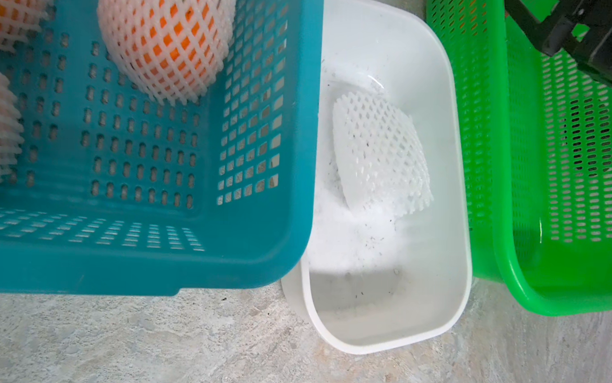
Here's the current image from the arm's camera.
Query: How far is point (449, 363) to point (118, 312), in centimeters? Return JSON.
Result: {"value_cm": 32.9}
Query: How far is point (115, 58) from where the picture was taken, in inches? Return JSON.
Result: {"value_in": 7.7}
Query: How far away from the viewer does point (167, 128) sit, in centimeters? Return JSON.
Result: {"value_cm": 22.2}
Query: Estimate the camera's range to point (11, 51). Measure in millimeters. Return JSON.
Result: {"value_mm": 182}
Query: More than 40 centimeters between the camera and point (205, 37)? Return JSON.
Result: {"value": false}
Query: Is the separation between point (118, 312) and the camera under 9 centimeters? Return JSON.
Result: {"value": false}
